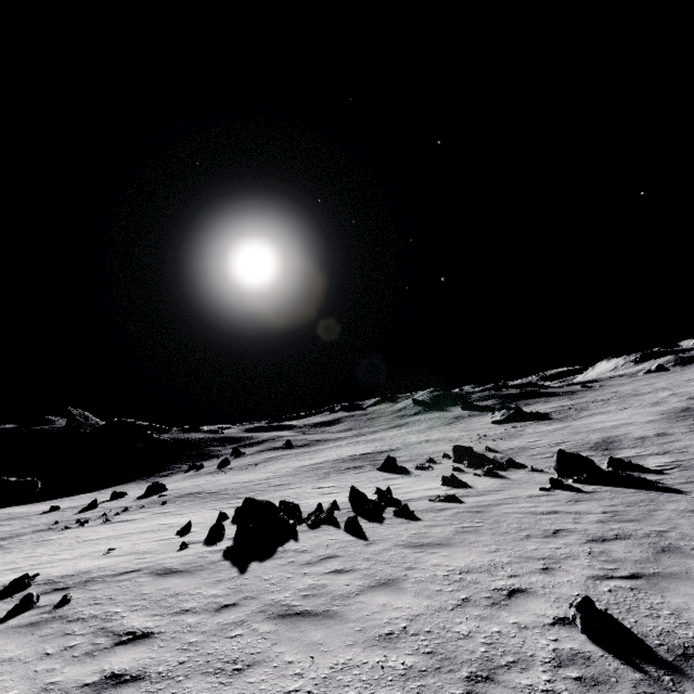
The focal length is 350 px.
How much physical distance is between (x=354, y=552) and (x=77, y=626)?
17.5 ft

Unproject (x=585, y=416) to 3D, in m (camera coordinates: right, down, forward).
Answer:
(29.82, 8.76, 43.47)

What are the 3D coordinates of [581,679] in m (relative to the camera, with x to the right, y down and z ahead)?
(2.49, 3.53, 3.69)

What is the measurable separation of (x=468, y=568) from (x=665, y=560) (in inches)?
147

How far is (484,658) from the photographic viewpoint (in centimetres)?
407

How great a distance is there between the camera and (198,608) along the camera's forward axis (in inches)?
231

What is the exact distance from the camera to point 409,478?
72.0 feet

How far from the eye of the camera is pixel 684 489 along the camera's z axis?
39.8 feet

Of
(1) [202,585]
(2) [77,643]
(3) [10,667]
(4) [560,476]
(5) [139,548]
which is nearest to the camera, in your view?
(3) [10,667]

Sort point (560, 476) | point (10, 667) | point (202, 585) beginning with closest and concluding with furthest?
point (10, 667)
point (202, 585)
point (560, 476)

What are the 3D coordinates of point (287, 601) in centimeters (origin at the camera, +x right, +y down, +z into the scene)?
(-101, 436, 595)

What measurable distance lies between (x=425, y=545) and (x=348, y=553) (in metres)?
1.90

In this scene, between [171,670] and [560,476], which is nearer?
[171,670]

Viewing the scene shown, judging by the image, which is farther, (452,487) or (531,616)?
(452,487)

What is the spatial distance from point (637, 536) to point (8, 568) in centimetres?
1741

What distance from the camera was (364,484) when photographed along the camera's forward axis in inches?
872

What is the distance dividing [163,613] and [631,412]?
48099 millimetres

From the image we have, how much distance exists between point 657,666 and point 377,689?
10.2 ft

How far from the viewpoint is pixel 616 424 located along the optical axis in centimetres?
3212

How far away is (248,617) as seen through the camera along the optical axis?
5445mm

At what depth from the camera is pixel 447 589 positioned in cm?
600

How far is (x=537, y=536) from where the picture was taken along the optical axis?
8.60 m
